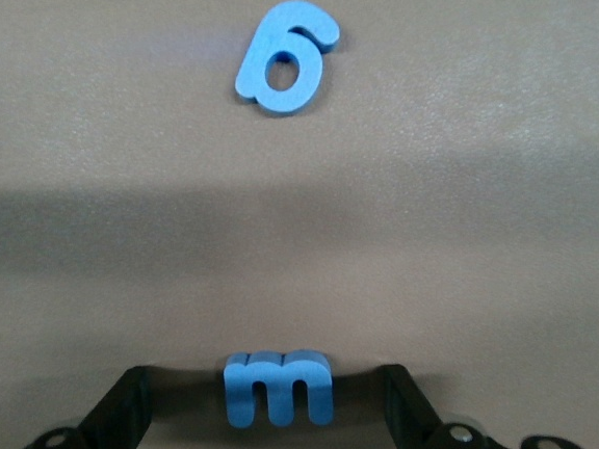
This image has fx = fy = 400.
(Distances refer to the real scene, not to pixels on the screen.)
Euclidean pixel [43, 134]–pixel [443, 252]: 14.0cm
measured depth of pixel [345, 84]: 12.9cm
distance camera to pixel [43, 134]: 13.3cm
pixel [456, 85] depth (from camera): 12.9cm
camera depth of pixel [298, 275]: 13.8cm
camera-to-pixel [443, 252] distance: 13.6cm
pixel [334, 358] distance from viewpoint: 14.2cm
